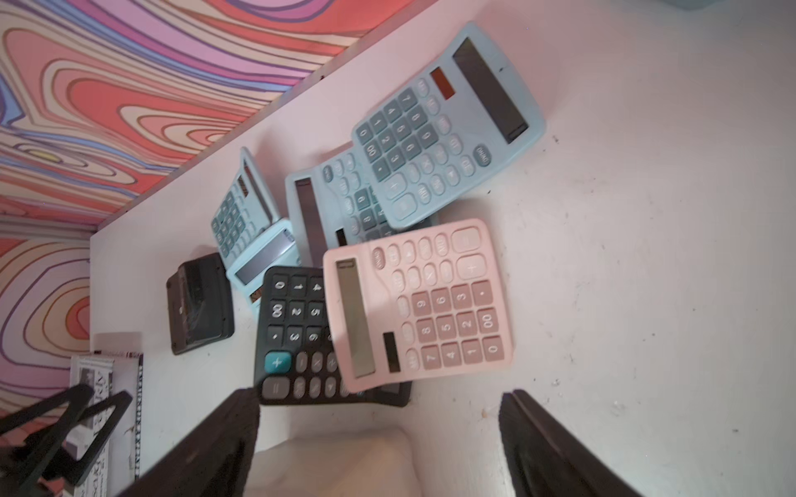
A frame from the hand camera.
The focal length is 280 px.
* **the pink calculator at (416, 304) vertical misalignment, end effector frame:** down by 6.0 centimeters
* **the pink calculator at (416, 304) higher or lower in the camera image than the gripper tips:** higher
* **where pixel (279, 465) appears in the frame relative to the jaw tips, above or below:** below
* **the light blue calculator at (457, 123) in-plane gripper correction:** right by 6.2 centimeters / up by 7.0 centimeters
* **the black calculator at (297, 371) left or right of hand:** left
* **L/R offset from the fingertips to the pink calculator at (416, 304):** right by 2.5 centimeters
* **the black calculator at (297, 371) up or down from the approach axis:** down
